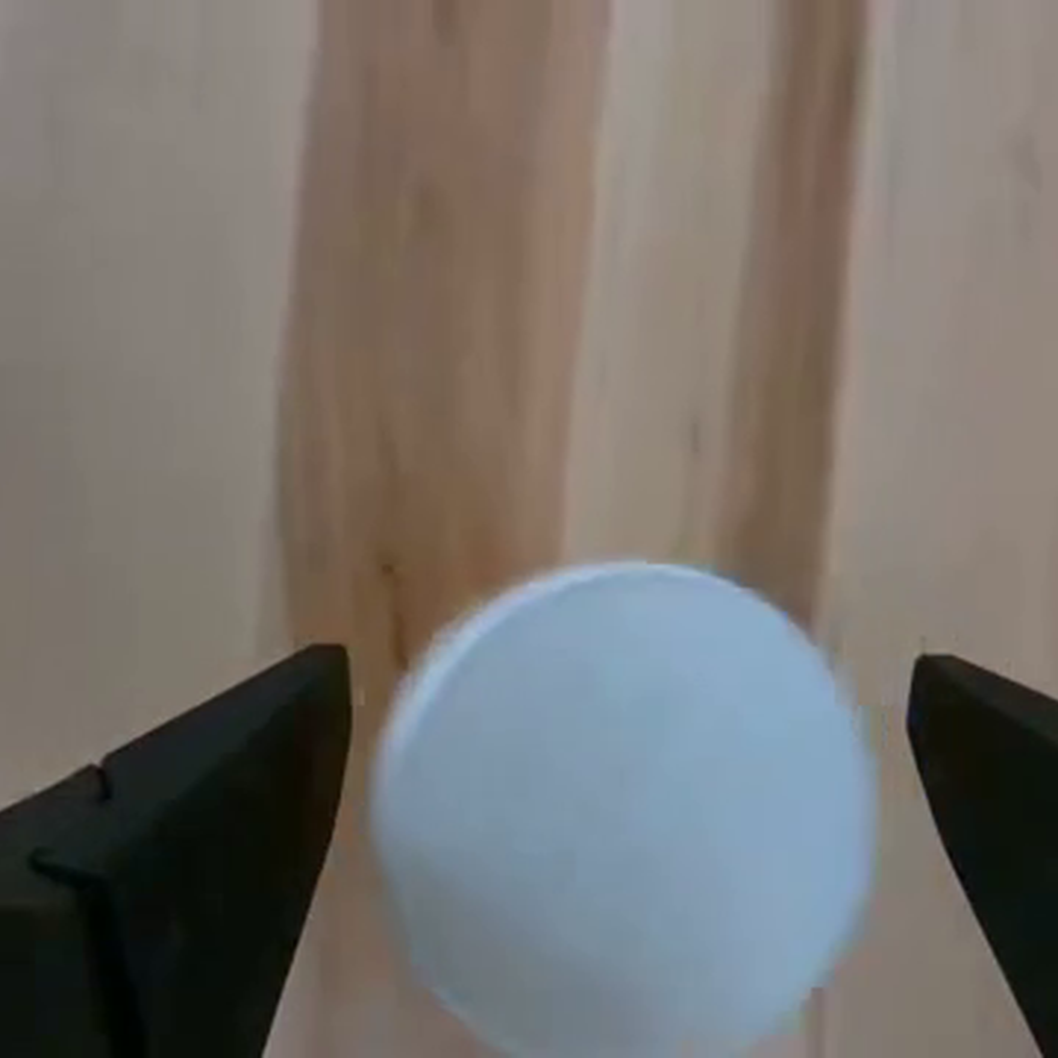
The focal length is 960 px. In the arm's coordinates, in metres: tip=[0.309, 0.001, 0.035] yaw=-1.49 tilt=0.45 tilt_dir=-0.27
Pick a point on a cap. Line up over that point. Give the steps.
Cap: at (624, 794)
Going straight down, the gripper lands at: (646, 704)
Offset right in the picture ≈ -0.008 m
Offset up in the picture ≈ -0.004 m
Picture right, in the arm's axes = (cos(yaw), sin(yaw)) = (cos(-1.49), sin(-1.49)) = (0.081, -0.997)
Picture up, in the arm's axes = (-sin(yaw), cos(yaw)) = (0.997, 0.081)
Move = offset right × picture right + offset up × picture up = -0.008 × (0.081, -0.997) + (-0.004) × (0.997, 0.081) = (-0.005, 0.008) m
New position = tip + move = (0.309, 0.001) + (-0.005, 0.008) = (0.304, 0.009) m
Length of the move = √((-0.005)² + 0.008²) = 0.009 m
Lined up before the move (within 0.02 m)? 0.009 < 0.02, so yes
